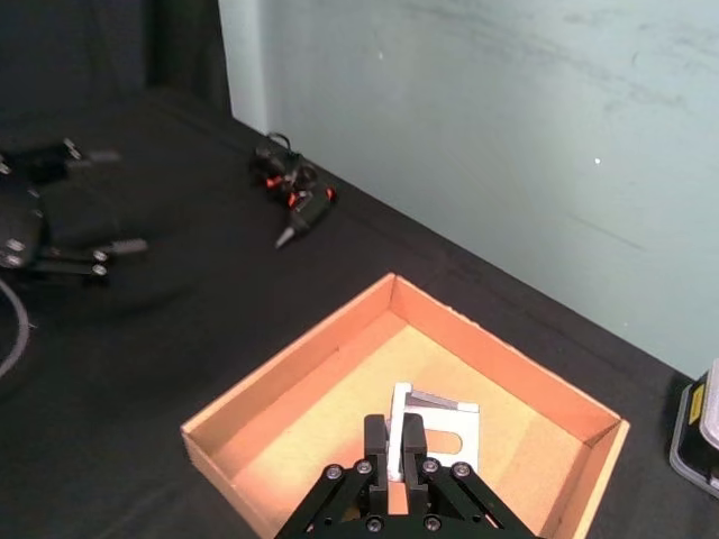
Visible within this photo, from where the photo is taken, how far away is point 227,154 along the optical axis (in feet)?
1.870

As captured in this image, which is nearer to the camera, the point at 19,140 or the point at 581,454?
the point at 581,454

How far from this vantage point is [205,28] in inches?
31.77

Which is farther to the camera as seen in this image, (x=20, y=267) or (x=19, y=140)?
(x=19, y=140)

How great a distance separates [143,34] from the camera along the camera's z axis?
2.258ft

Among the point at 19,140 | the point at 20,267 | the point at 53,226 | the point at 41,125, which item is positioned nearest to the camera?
the point at 20,267

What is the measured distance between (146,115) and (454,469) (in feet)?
2.187

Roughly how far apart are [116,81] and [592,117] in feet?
2.316

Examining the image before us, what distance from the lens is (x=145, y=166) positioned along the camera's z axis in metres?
0.527

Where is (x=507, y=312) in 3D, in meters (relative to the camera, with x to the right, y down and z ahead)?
(0.138, 0.039, 0.409)

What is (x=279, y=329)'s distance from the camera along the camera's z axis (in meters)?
0.363

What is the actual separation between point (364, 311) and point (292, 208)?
160 mm

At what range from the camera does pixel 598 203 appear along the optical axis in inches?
24.38

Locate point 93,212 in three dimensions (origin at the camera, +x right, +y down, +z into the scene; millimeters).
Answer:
(-270, -59, 448)

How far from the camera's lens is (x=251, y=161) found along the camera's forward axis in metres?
0.494

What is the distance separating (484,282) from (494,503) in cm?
33.3

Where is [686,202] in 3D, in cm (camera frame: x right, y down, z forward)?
(40.9, -8.5, 54.6)

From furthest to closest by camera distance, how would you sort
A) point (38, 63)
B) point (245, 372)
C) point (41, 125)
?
point (38, 63) > point (41, 125) > point (245, 372)

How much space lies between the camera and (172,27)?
29.64 inches

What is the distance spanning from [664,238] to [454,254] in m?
0.327

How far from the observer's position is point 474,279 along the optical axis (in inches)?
17.27

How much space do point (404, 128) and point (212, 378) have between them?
610 mm
